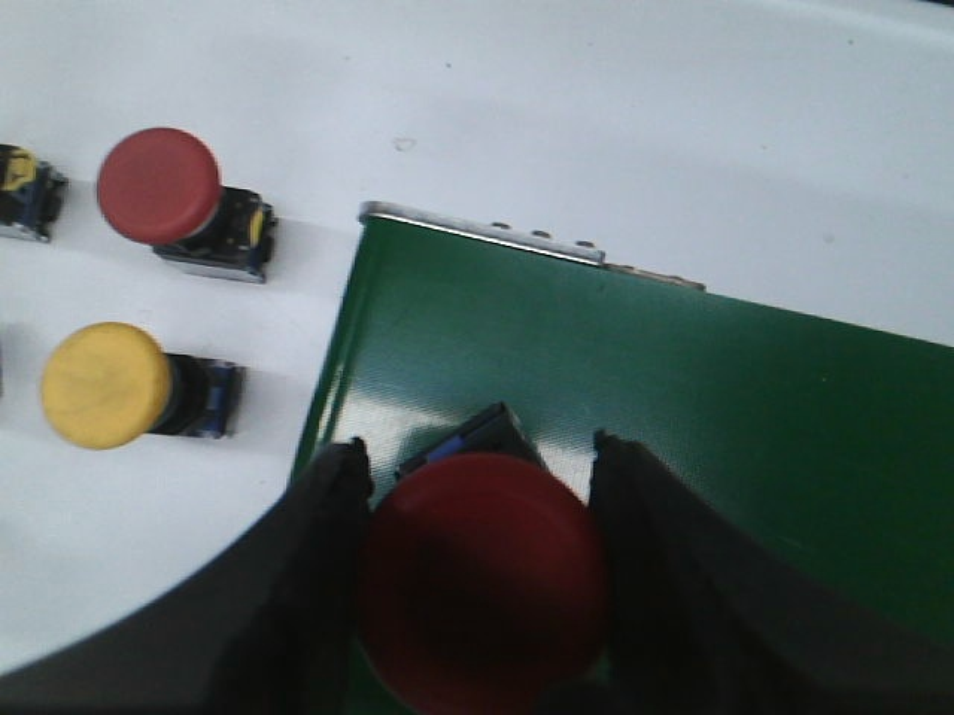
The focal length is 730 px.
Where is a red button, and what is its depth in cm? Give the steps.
Pixel: (160, 185)
Edges: (97, 186), (219, 186)
Size in pixels = 219 - 97 = 122 px
Actual size ~ 3.7 cm
Distance from the camera = focal length * actual size / size in pixels = 730 * 3.7 / 122 = 22.1 cm
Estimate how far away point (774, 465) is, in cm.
22.1
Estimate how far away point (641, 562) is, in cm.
8.7
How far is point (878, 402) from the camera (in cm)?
22.4
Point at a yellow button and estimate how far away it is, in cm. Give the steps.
Pixel: (108, 379)
Edges: (47, 414), (164, 356)
Size in pixels = sqrt((164 - 47)**2 + (414 - 356)**2) = 131 px
Actual size ~ 3.7 cm
Distance from the camera = focal length * actual size / size in pixels = 730 * 3.7 / 131 = 20.6 cm
